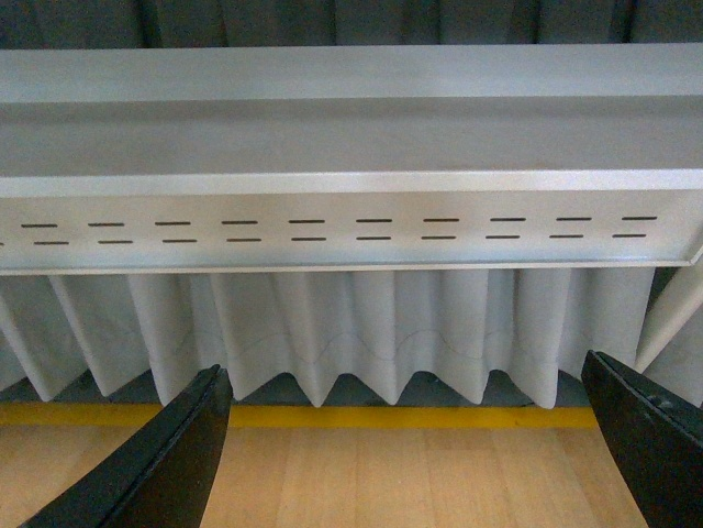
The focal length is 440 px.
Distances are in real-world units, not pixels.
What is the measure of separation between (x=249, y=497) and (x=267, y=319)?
0.286 meters

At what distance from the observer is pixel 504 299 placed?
0.757 metres

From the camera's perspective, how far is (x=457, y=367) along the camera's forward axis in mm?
778

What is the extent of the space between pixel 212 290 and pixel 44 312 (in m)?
0.349

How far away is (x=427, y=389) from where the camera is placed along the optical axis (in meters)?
0.831

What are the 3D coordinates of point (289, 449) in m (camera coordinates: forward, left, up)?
(0.744, 0.107, -0.307)

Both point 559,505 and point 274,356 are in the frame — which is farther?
point 274,356

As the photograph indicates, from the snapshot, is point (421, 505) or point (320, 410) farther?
point (320, 410)

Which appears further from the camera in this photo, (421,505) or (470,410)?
(470,410)

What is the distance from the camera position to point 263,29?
1.893 feet

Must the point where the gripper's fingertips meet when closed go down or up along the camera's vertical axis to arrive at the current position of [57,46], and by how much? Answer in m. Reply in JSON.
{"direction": "up", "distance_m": 0.335}

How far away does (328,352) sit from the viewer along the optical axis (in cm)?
77.5

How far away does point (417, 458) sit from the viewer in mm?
730

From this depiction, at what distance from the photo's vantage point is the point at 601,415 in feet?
0.308

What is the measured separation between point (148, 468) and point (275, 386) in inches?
31.75

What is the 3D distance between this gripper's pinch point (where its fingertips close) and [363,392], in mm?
760

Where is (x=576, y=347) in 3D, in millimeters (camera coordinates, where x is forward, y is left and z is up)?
(767, -395, -137)

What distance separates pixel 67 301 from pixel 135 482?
2.649 ft

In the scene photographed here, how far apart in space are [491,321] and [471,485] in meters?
0.270

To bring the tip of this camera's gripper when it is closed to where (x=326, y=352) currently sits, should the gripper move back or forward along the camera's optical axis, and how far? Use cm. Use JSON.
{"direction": "forward", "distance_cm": 67.1}

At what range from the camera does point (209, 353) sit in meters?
0.827

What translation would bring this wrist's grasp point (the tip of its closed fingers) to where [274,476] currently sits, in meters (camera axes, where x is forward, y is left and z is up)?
(0.607, 0.134, -0.315)

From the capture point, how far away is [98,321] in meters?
0.780

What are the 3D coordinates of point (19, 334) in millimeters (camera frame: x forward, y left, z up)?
(750, 576, -114)

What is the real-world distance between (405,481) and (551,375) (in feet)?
0.992
